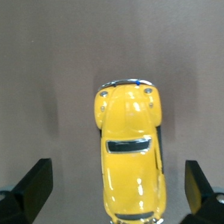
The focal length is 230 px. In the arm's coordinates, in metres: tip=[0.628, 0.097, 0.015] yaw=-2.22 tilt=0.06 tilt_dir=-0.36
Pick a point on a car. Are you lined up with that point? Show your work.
Car: pixel (130, 155)
Where the gripper would land: (121, 165)
Offset right in the image ≈ 0.008 m
Offset up in the image ≈ 0.013 m
Image right, in the arm's axes = (cos(yaw), sin(yaw)) = (cos(-2.22), sin(-2.22)) = (-0.605, -0.797)
Image up, in the arm's axes = (-sin(yaw), cos(yaw)) = (0.797, -0.605)
Move = offset right × image right + offset up × image up = 0.008 × (-0.605, -0.797) + 0.013 × (0.797, -0.605) = (0.006, -0.014) m
New position = tip + move = (0.628, 0.097) + (0.006, -0.014) = (0.634, 0.083) m
Distance to move = √(0.006² + (-0.014)²) = 0.015 m
Lined up (within 0.02 m)? 0.015 < 0.02, so yes
